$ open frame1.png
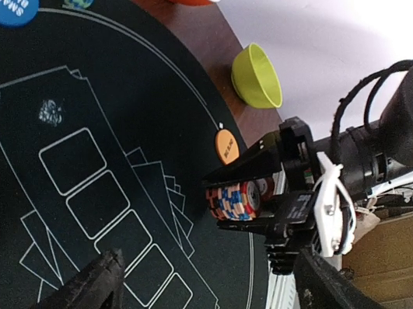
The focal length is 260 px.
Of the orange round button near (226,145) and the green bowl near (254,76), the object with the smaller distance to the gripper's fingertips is the orange round button.
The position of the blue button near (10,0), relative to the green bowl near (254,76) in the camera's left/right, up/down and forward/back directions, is 8.4 inches to the left, 0.7 inches up and 9.0 inches back.
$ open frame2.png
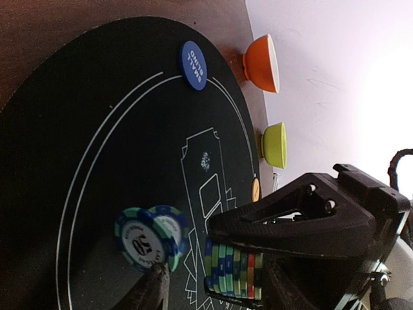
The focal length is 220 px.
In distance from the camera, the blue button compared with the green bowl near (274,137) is closer.
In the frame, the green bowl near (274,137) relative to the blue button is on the right.
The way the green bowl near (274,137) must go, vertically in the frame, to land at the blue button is up.
